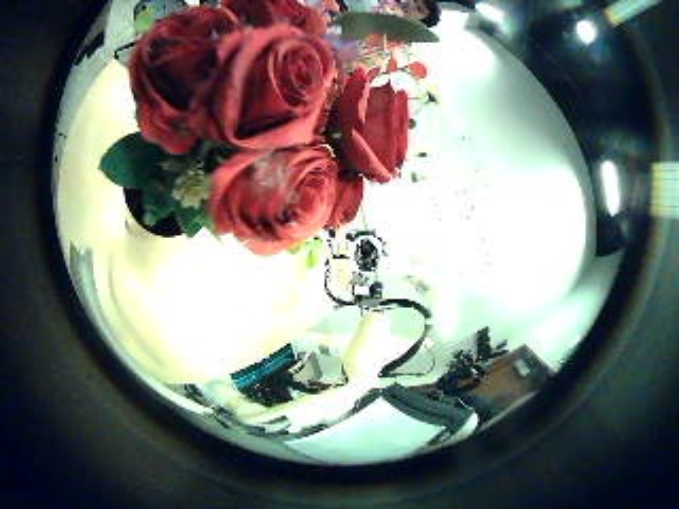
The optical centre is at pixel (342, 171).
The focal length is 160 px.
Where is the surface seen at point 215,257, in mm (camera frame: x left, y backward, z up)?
(348, -334, -236)

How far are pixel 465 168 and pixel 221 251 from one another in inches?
54.51

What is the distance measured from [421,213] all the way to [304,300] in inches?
34.82

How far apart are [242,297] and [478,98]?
191.2 cm

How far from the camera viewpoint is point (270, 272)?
0.487 meters

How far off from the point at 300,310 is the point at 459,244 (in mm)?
979

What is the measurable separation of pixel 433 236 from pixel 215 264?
114.0cm

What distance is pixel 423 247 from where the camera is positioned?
0.935 meters

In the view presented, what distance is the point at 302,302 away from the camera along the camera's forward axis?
1.810 feet

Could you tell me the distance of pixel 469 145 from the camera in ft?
3.256

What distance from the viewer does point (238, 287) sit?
1.162 ft

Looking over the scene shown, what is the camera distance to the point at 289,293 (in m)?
0.516

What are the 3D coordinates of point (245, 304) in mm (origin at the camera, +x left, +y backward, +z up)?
(288, -341, -395)

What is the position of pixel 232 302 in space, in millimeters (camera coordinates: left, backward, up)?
(308, -310, -367)

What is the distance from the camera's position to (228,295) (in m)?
0.310

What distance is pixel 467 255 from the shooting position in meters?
0.774

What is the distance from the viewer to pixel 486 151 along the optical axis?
0.911m
